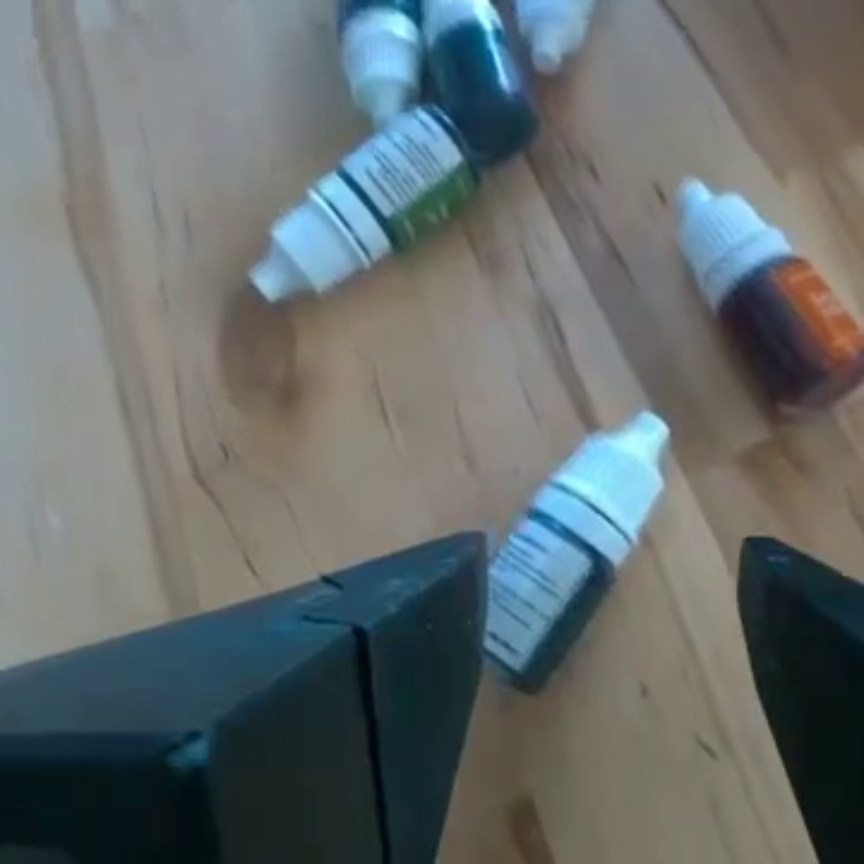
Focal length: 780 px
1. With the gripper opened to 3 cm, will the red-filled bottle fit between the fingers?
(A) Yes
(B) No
(A) Yes
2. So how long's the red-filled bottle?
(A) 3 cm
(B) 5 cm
(B) 5 cm
